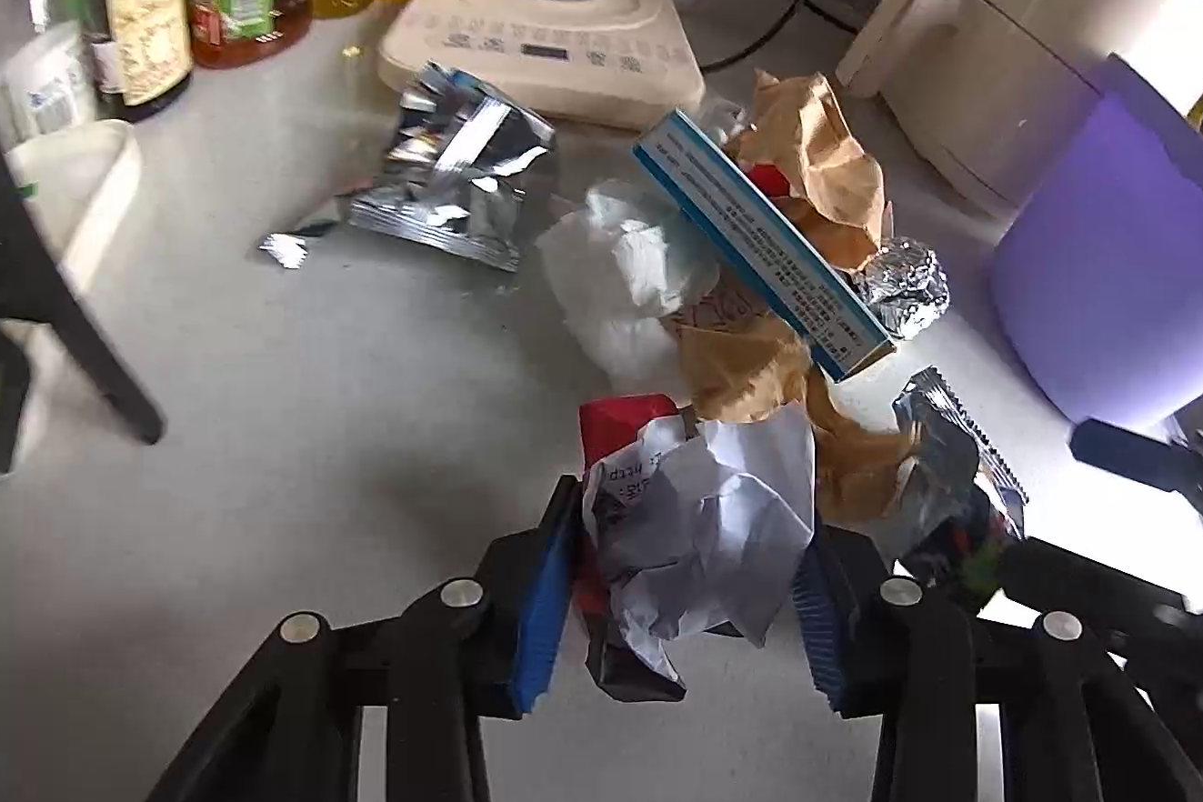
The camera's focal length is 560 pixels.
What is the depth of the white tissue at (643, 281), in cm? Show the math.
Actual size: about 5.3 cm
Edge pixels: (578, 345), (697, 229)
Apparent size = sqrt((697 - 578)^2 + (345 - 229)^2) = 166 px
Distance from the camera = focal length * actual size / apparent size = 560 * 5.3 / 166 = 17.9 cm
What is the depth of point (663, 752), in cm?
12.3
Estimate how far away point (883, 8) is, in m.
0.316
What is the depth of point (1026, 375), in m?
0.271
